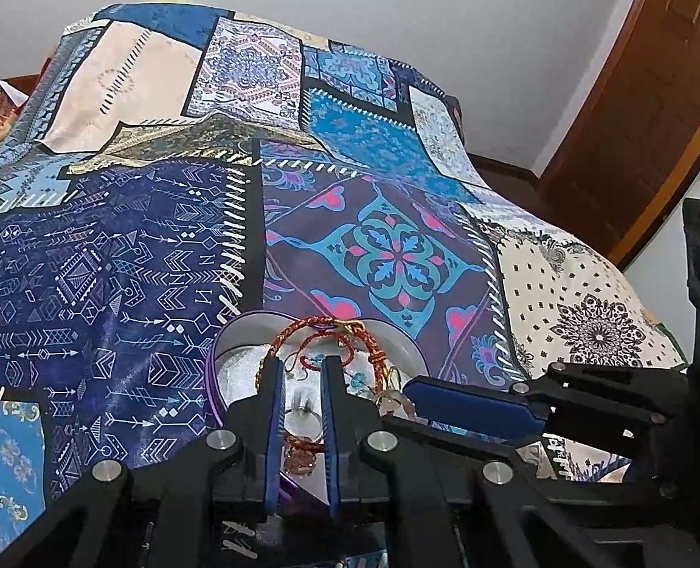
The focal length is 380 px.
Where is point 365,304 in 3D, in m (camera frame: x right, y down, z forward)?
(0.010, 0.013, 0.231)

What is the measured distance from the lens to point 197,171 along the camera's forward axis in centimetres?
24.2

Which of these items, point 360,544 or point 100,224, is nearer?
point 360,544

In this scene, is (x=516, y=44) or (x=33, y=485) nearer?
(x=33, y=485)

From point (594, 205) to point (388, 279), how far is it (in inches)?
76.46

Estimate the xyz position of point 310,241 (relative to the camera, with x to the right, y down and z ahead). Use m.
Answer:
(-0.025, -0.027, 0.236)

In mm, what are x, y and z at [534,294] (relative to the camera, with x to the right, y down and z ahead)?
(175, 11, 322)

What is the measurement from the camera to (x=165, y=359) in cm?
15.5

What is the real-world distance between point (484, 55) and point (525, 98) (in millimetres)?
406

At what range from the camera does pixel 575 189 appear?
5.846 ft

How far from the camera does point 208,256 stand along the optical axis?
0.200 metres

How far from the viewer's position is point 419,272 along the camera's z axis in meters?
0.259

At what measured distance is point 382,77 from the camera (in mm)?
662

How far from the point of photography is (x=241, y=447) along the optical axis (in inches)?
2.96

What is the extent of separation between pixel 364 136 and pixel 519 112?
1.654 metres

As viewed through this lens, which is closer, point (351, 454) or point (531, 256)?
point (351, 454)

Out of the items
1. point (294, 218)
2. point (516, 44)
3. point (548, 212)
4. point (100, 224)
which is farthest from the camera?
point (548, 212)

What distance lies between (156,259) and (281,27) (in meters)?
0.657

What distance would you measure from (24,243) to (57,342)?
91 millimetres

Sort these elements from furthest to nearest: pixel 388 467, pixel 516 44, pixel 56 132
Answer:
pixel 516 44 → pixel 56 132 → pixel 388 467

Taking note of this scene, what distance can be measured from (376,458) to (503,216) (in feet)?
1.324

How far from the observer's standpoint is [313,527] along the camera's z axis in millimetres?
130

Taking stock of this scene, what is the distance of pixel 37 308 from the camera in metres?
0.151
